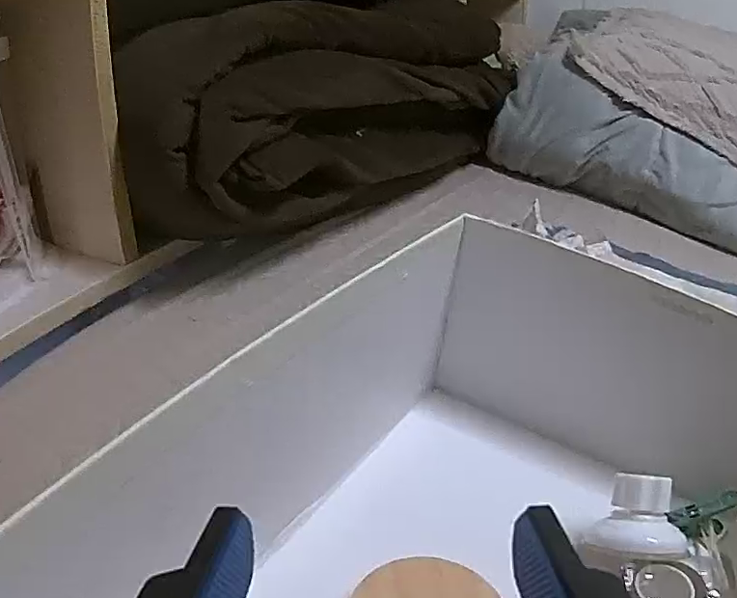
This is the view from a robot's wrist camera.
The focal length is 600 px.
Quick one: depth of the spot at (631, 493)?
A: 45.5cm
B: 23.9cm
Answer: B
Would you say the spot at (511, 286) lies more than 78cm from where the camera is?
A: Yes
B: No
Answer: B
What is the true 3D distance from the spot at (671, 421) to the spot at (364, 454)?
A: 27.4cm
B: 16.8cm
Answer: B
